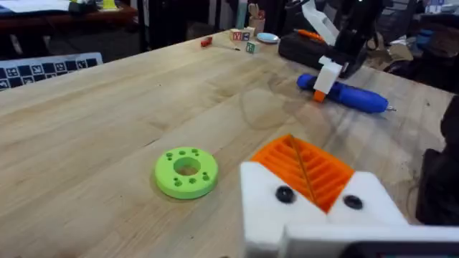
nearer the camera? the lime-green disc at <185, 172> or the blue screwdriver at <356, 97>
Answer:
the lime-green disc
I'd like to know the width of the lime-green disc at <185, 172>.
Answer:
8.6 centimetres
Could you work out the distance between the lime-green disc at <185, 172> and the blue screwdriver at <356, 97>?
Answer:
approx 42.9 centimetres
